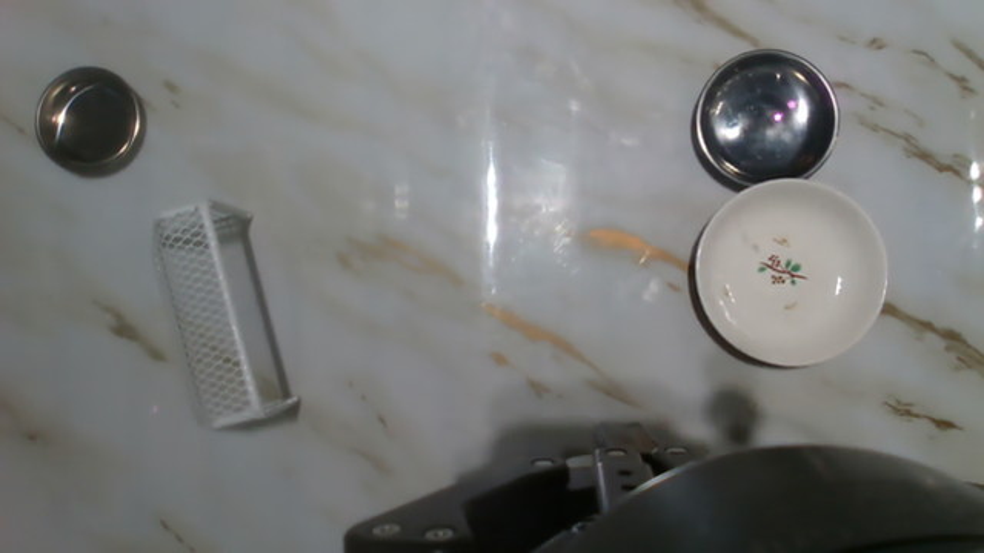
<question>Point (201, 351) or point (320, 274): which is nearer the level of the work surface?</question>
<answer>point (320, 274)</answer>
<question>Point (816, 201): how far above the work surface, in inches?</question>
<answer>0.7</answer>
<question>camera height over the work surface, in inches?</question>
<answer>15.8</answer>
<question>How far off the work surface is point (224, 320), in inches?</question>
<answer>2.2</answer>
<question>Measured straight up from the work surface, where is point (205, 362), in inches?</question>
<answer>1.9</answer>
